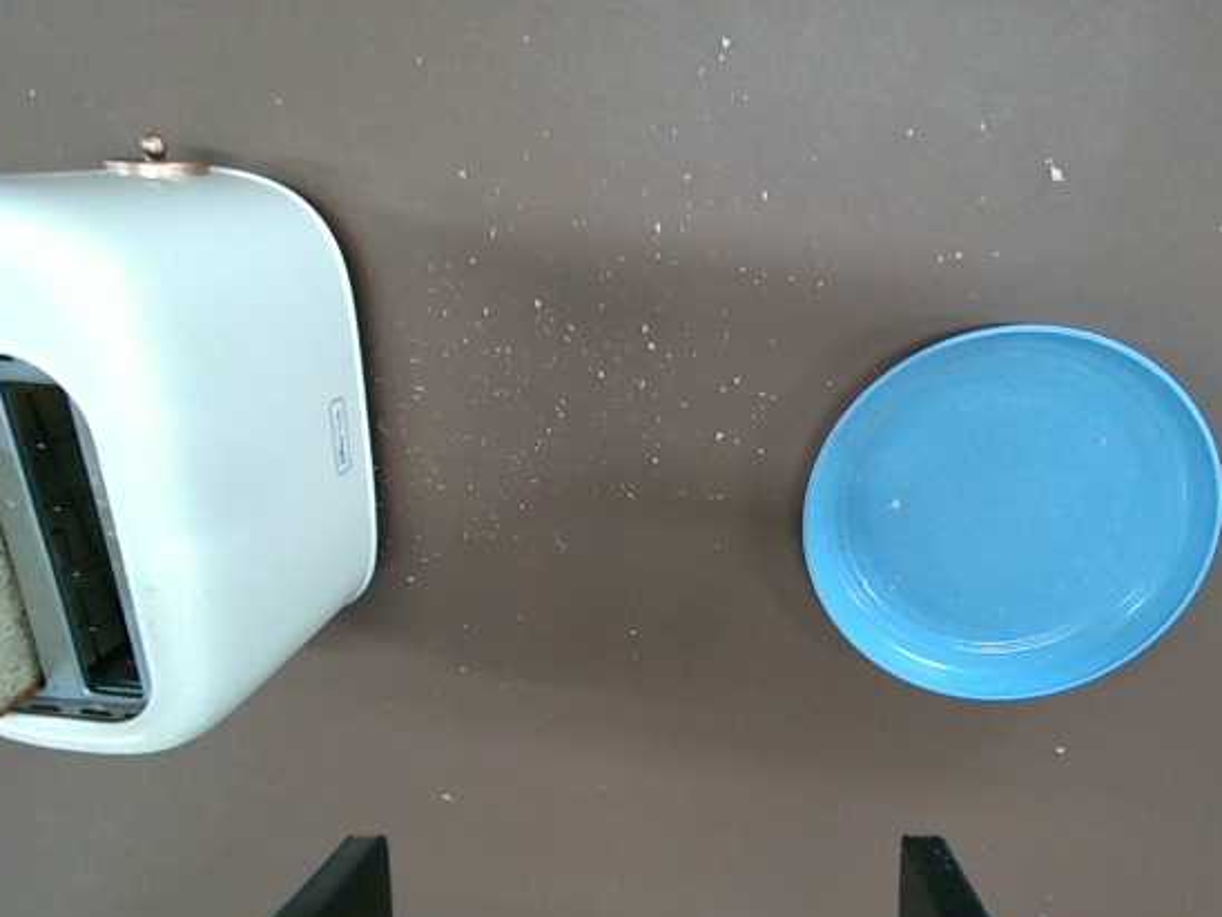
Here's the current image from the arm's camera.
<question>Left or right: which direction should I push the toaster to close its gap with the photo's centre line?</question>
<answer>right</answer>
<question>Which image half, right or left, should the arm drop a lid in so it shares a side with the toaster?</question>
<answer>left</answer>
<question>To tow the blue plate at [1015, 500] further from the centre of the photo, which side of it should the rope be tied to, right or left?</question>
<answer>right</answer>
